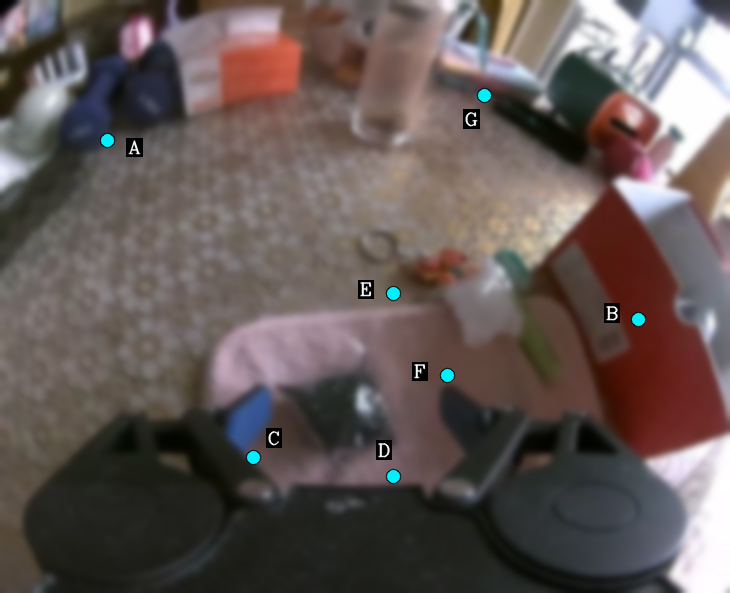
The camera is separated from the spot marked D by 17.6 cm.
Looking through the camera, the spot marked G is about 42.3 cm away.
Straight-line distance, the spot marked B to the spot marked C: 27.7 cm.
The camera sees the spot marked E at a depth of 23.4 cm.
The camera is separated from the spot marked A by 26.0 cm.
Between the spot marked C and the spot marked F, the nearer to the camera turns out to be the spot marked C.
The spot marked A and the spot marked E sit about 34.6 cm from each other.
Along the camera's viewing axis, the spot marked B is 19.0 cm out.
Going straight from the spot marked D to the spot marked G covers 52.4 cm.
